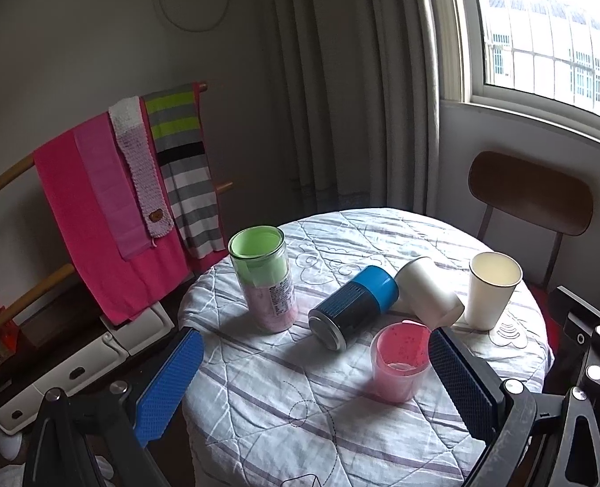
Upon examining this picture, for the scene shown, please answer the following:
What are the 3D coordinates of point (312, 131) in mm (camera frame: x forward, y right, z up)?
(1157, 51, 508)

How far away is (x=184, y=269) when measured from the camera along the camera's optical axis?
109.2cm

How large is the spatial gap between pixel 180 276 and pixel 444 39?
1360 millimetres

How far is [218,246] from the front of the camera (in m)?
1.152

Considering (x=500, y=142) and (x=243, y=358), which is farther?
(x=500, y=142)

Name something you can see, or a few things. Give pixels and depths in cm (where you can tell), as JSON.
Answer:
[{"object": "tall jar", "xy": [264, 278], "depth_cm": 29.7}, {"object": "pink plastic cup", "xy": [400, 366]}, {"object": "tipped cup", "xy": [429, 291], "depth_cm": 29.4}, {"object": "round table", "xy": [320, 437], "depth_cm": 22.0}]

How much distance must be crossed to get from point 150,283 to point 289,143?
976 millimetres

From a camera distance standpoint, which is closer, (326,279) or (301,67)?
(326,279)

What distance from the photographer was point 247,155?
1.427m

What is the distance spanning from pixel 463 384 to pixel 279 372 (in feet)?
0.849

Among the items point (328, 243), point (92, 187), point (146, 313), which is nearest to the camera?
point (328, 243)

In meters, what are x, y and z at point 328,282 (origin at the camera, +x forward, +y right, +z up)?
(0.416, 0.043, -0.059)

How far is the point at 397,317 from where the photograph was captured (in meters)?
0.335

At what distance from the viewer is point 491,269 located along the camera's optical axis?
28.5 centimetres

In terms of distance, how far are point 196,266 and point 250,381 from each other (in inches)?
36.56

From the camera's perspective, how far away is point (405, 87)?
0.742 meters

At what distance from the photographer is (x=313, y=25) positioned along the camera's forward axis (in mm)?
872

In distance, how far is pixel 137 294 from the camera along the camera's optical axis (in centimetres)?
96.2
